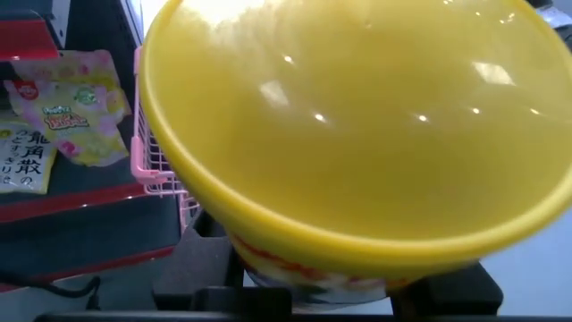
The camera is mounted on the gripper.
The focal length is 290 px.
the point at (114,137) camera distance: 63.3 centimetres
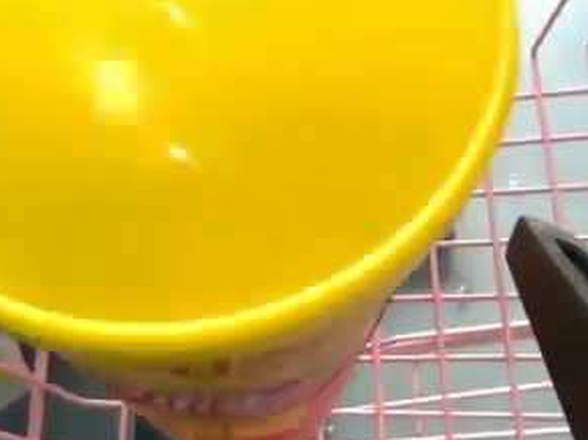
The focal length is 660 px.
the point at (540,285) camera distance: 11.7 centimetres
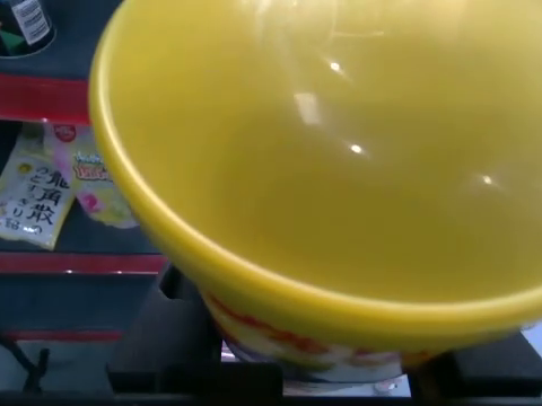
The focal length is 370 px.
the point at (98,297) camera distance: 102.3 centimetres
